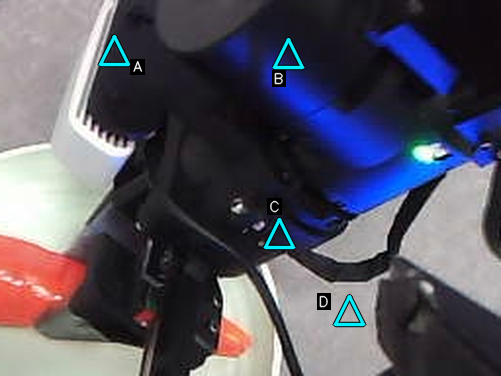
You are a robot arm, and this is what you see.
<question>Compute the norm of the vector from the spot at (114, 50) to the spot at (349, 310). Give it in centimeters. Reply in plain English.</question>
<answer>I'd say 19.7 cm.</answer>
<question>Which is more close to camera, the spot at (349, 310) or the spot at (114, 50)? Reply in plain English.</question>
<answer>The spot at (114, 50) is the nearer one.</answer>
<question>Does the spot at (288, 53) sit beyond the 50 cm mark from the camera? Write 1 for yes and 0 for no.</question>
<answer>0</answer>
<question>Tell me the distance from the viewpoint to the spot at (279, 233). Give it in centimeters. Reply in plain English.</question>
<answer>Looks like 30.7 cm.</answer>
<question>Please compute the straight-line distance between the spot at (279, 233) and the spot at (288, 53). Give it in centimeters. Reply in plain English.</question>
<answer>That's roughly 8.1 cm.</answer>
